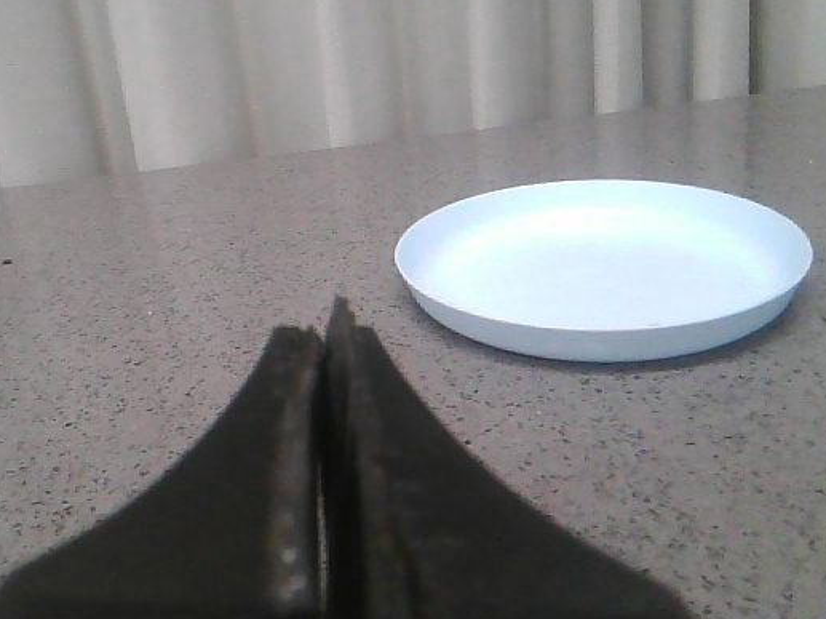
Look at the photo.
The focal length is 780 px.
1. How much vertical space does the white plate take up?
0.020 m
